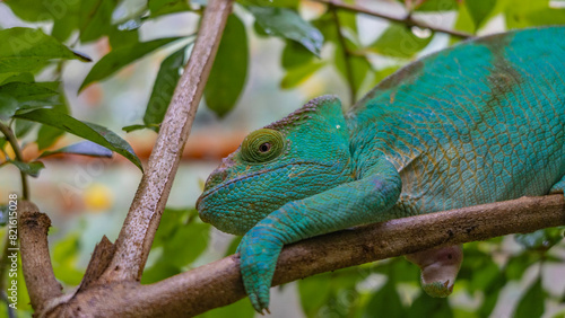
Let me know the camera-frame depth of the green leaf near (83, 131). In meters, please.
Looks like 0.397 m.
